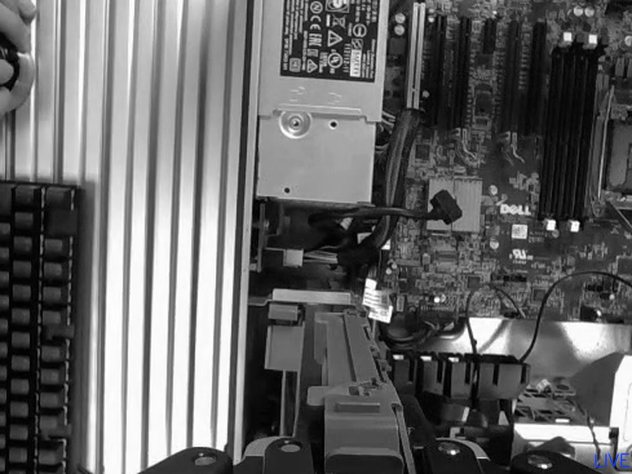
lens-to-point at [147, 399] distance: 45.0 centimetres
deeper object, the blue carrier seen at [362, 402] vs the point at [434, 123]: The point at [434, 123]
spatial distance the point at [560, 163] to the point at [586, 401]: 19.5 centimetres
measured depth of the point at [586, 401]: 38.3 centimetres
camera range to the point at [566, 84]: 42.8 centimetres
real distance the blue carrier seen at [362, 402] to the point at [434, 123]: 33.6 centimetres
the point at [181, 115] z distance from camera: 44.5 centimetres
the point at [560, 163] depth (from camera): 43.1 centimetres
